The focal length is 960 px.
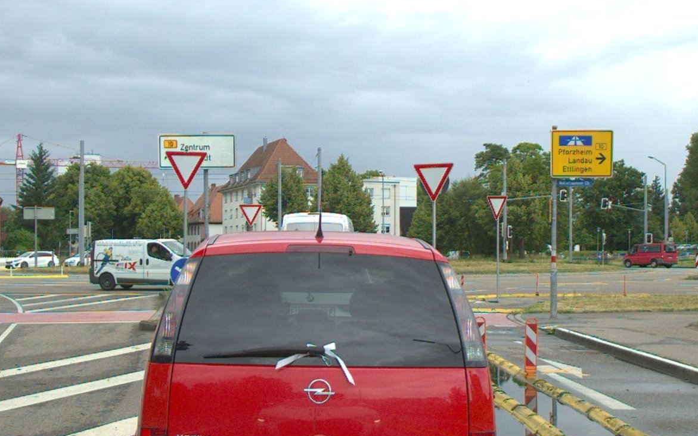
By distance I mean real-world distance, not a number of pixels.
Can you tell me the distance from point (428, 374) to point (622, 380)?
907 cm

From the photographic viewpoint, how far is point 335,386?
3880 mm

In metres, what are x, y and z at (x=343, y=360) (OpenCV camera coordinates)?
(-0.02, 0.56, 3.93)

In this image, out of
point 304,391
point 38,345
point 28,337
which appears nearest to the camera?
point 304,391

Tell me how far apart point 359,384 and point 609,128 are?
21069 millimetres

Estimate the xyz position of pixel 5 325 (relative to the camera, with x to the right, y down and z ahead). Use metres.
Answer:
(-7.79, 2.32, 21.62)

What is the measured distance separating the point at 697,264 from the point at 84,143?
4176 centimetres

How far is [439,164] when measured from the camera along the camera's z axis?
1929 centimetres

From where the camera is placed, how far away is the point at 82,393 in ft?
34.4

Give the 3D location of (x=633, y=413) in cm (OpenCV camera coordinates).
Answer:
(291, 191, 987)

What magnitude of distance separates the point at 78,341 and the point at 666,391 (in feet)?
33.1

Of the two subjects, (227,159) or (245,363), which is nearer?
(245,363)

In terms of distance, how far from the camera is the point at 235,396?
3.90m

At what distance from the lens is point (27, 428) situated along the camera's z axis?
8.42m

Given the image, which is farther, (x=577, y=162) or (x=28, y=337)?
(x=577, y=162)

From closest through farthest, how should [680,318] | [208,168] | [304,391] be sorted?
1. [304,391]
2. [680,318]
3. [208,168]

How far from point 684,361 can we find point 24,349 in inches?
403

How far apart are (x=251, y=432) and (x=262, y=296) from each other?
0.69 metres

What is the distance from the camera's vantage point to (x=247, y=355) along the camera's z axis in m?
3.88

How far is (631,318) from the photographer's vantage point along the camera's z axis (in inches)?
894

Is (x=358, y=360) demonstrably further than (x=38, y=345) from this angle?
No

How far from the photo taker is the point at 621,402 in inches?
410

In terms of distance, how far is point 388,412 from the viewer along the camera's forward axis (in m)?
3.87
